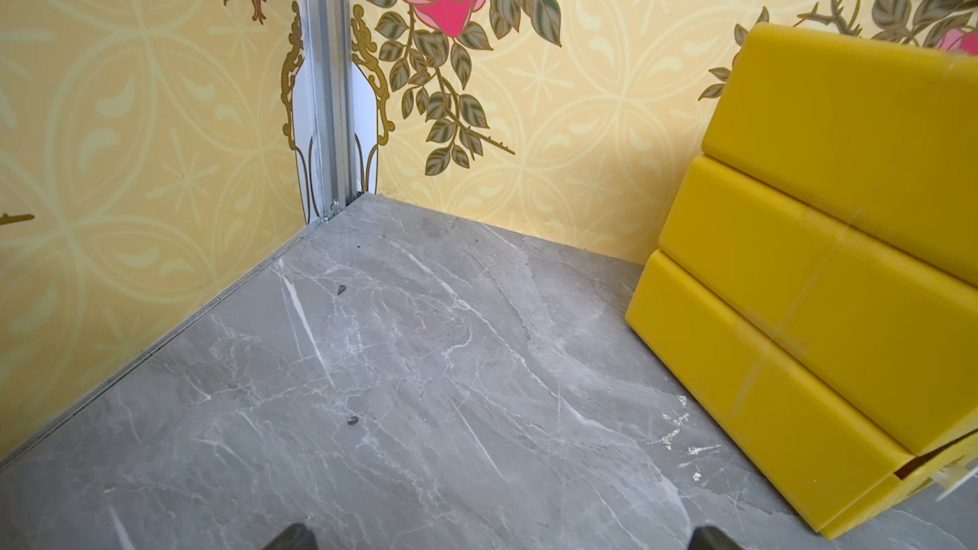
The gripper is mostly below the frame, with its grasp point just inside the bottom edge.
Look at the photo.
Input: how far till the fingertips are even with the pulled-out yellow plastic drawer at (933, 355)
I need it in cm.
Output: About 9cm, forward only.
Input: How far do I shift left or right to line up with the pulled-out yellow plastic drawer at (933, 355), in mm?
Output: Approximately 202mm to the right.
